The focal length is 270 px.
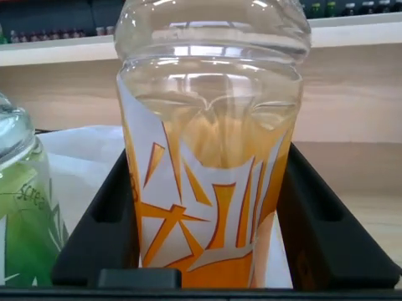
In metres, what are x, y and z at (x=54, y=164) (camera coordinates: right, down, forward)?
(-0.115, 0.011, 0.206)

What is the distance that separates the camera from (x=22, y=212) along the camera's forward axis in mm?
112

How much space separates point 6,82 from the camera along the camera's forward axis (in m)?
0.46

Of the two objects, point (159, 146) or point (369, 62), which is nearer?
point (159, 146)

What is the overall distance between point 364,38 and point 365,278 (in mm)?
268

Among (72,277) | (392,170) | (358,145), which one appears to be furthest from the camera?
(358,145)

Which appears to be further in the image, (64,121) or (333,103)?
(64,121)

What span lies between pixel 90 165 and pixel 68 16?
198.3cm

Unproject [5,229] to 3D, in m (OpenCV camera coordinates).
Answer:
(-0.080, 0.033, 0.106)

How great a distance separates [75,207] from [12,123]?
133mm

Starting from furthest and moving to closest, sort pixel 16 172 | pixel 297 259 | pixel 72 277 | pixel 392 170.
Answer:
pixel 392 170 > pixel 16 172 > pixel 297 259 > pixel 72 277

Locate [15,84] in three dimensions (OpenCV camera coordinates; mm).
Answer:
(-326, -117, 459)

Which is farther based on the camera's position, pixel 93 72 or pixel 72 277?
pixel 93 72

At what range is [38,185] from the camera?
0.398 ft

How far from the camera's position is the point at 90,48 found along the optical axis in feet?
1.01

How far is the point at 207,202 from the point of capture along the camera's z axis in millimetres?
77

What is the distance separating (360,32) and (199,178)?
26.7 centimetres

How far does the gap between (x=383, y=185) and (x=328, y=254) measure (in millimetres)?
328

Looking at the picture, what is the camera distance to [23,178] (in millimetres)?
110

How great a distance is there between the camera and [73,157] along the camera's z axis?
0.731ft

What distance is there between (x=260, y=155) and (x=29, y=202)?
0.10 metres

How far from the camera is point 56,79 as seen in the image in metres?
0.45

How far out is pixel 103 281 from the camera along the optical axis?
0.06 meters
